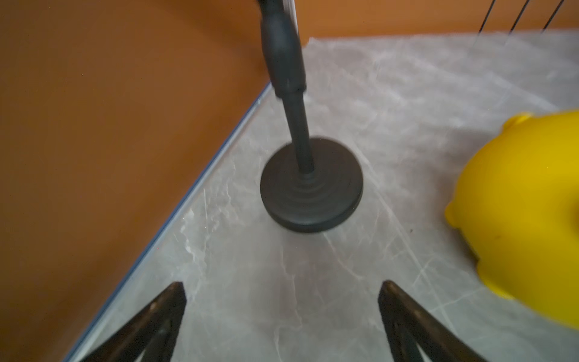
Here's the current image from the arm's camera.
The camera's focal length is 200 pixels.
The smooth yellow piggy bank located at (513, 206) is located 12 centimetres from the end effector's fingertips.
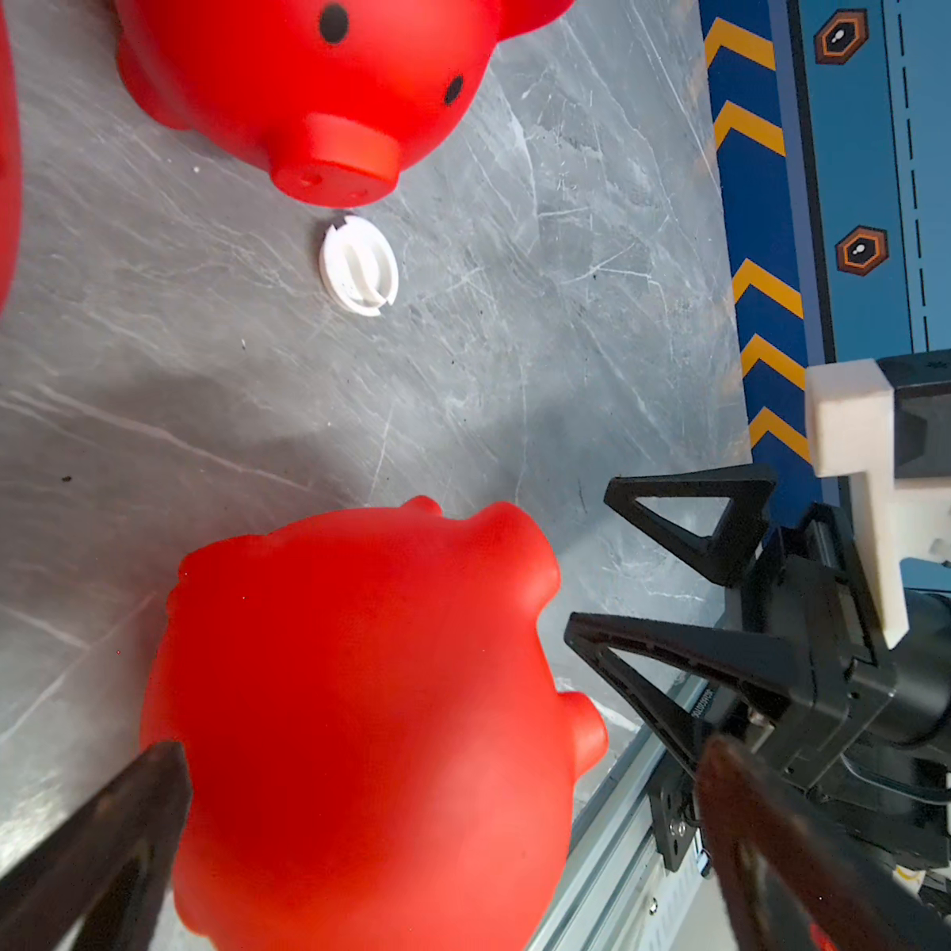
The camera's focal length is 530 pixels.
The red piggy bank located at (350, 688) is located 2 centimetres from the end effector's fingertips.
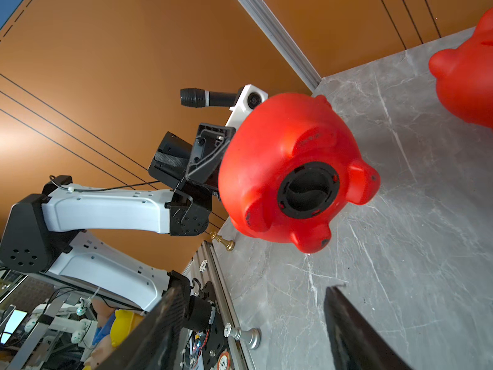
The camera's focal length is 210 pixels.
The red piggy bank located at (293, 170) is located 7 centimetres from the end effector's fingertips.
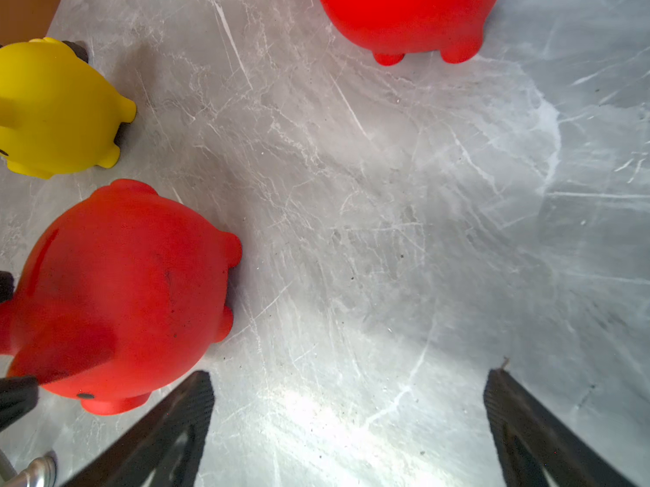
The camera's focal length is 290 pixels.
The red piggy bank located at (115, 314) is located 12 centimetres from the end effector's fingertips.
